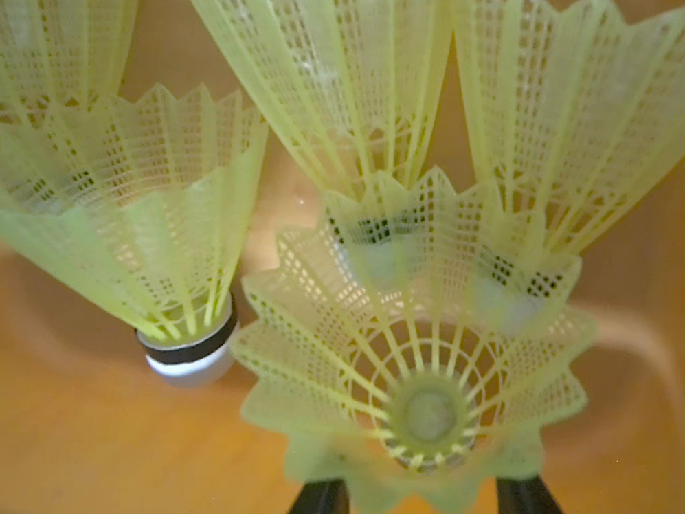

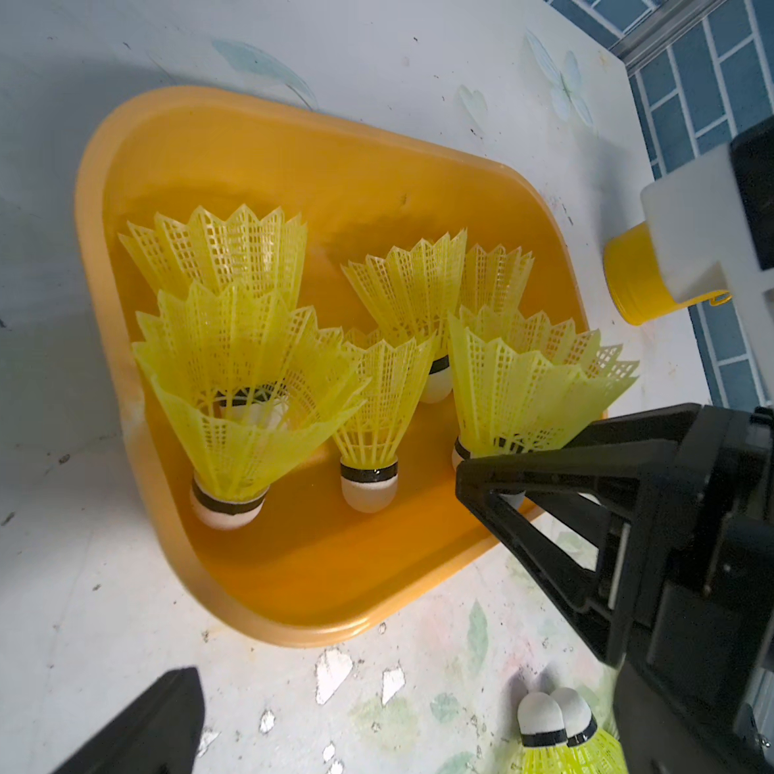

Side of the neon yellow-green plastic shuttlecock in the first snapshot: left.
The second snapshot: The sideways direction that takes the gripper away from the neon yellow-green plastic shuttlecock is right.
